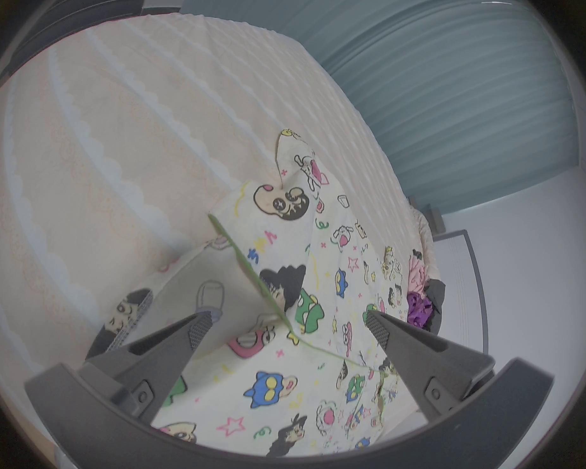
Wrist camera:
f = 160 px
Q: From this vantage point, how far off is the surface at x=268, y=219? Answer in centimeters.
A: About 13.4 cm.
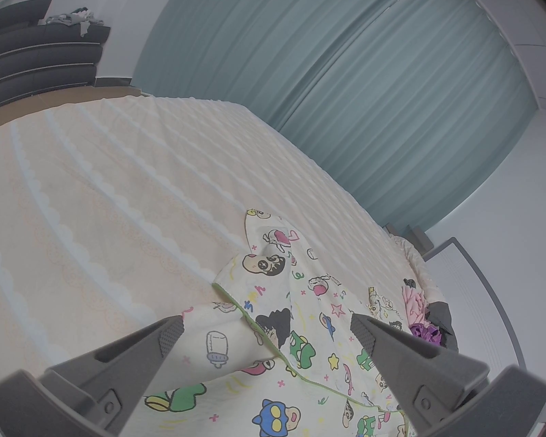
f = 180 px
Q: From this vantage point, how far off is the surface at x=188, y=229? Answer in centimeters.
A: About 21.3 cm.
